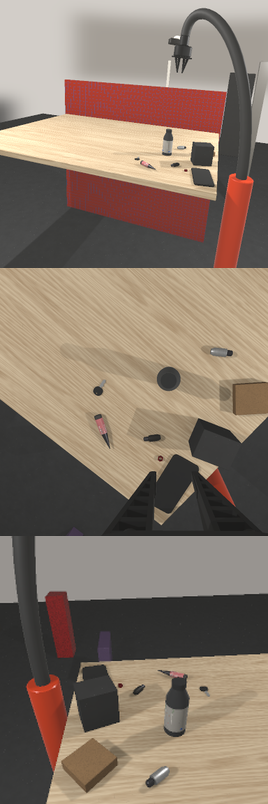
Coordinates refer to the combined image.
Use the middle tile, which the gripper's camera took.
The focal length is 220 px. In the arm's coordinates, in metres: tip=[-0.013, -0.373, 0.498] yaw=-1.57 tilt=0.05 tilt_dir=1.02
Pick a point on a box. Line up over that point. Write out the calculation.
Box: at (214, 444)
Spot straight below the gripper: (170, 391)
Error right in the image: about 0.092 m
Error up in the image: about -0.099 m
Image right, in the arm's axes = (cos(yaw), sin(yaw)) = (cos(-1.57), sin(-1.57)) = (0.001, -1.000)
Image up, in the arm's axes = (-sin(yaw), cos(yaw)) = (1.000, 0.001)
Move = error right * image right + error up * image up = 0.092 * (0.001, -1.000) + (-0.099) * (1.000, 0.001) = (-0.099, -0.092) m
Goal = tip + move = (-0.013, -0.373) + (-0.099, -0.092) = (-0.112, -0.465) m
Distance to move = sqrt((-0.099)^2 + (-0.092)^2) = 0.135 m
Lined up already (within 0.02 m)? 0.135 >= 0.02, so no
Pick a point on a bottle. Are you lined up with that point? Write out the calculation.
Bottle: at (168, 378)
Spot straight below the gripper: (170, 391)
Error right in the image: about -0.004 m
Error up in the image: about 0.042 m
Image right, in the arm's axes = (cos(yaw), sin(yaw)) = (cos(-1.57), sin(-1.57)) = (0.001, -1.000)
Image up, in the arm's axes = (-sin(yaw), cos(yaw)) = (1.000, 0.001)
Move = error right * image right + error up * image up = -0.004 * (0.001, -1.000) + 0.042 * (1.000, 0.001) = (0.042, 0.004) m
Goal = tip + move = (-0.013, -0.373) + (0.042, 0.004) = (0.029, -0.369) m
Distance to move = sqrt(0.042^2 + 0.004^2) = 0.042 m
Lined up (within 0.02 m)? 0.042 >= 0.02, so no
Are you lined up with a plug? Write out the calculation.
Plug: at (152, 438)
Spot straight below the gripper: (170, 391)
Error right in the image: about -0.044 m
Error up in the image: about -0.115 m
Image right, in the arm's axes = (cos(yaw), sin(yaw)) = (cos(-1.57), sin(-1.57)) = (0.001, -1.000)
Image up, in the arm's axes = (-sin(yaw), cos(yaw)) = (1.000, 0.001)
Move = error right * image right + error up * image up = -0.044 * (0.001, -1.000) + (-0.115) * (1.000, 0.001) = (-0.115, 0.044) m
Goal = tip + move = (-0.013, -0.373) + (-0.115, 0.044) = (-0.128, -0.329) m
Distance to move = sqrt((-0.115)^2 + 0.044^2) = 0.123 m
Lined up (within 0.02 m)? 0.123 >= 0.02, so no
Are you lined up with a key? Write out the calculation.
Key: at (99, 388)
Spot straight below the gripper: (170, 391)
Error right in the image: about -0.180 m
Error up in the image: about 0.008 m
Image right, in the arm's axes = (cos(yaw), sin(yaw)) = (cos(-1.57), sin(-1.57)) = (0.001, -1.000)
Image up, in the arm's axes = (-sin(yaw), cos(yaw)) = (1.000, 0.001)
Move = error right * image right + error up * image up = -0.180 * (0.001, -1.000) + 0.008 * (1.000, 0.001) = (0.008, 0.180) m
Goal = tip + move = (-0.013, -0.373) + (0.008, 0.180) = (-0.005, -0.193) m
Distance to move = sqrt(0.008^2 + 0.180^2) = 0.180 m
Lined up (within 0.02 m)? 0.180 >= 0.02, so no
